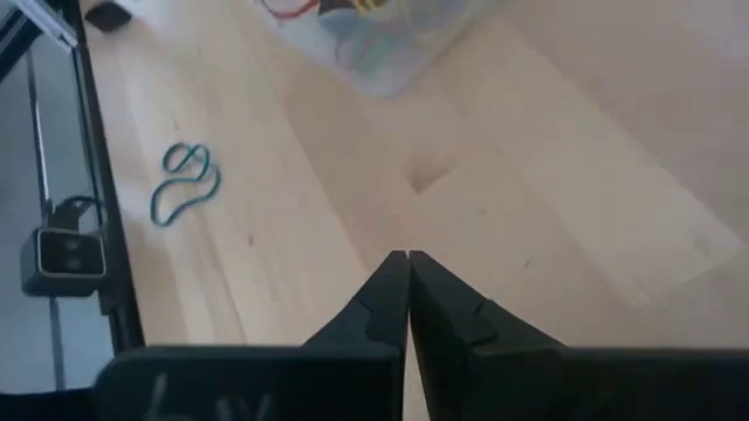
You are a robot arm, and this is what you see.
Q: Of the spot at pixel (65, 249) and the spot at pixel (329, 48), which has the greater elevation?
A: spot at pixel (65, 249)
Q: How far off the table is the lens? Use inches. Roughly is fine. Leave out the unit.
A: 7
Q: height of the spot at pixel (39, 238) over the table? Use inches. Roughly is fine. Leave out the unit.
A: 2
